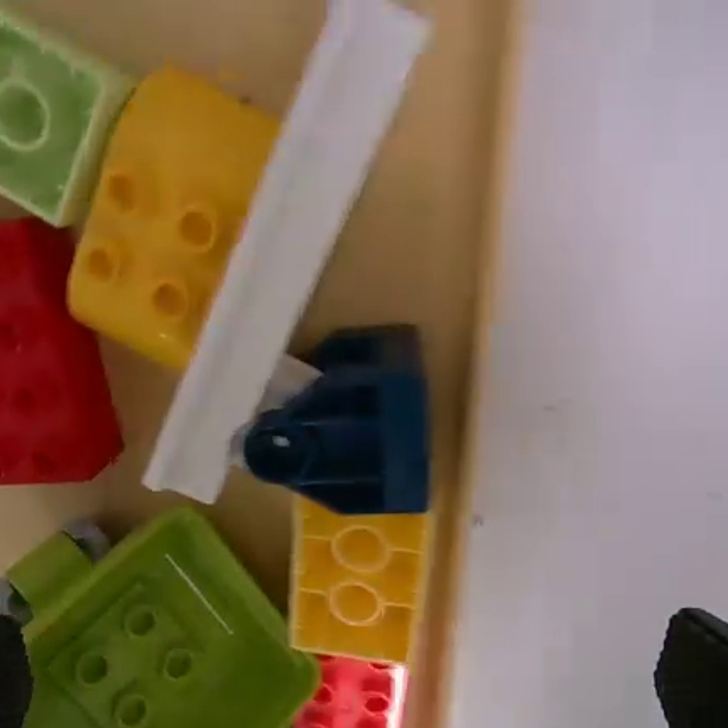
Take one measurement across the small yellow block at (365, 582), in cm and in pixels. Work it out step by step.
True span ≈ 3.3 cm
Edges: (290, 574), (425, 590)
Span in pixels = sqrt((425 - 290)^2 + (590 - 574)^2) = 136 px
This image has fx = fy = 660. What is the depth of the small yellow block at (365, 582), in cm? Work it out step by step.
Distance = focal length * true span / span in pixels = 660 * 3.3 / 136 = 16.0 cm
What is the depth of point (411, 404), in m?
0.13
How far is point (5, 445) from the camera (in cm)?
16.4
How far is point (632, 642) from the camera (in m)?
0.18
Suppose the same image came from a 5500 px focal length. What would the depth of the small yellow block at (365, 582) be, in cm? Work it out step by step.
Distance = focal length * true span / span in pixels = 5500 * 3.3 / 136 = 133.5 cm
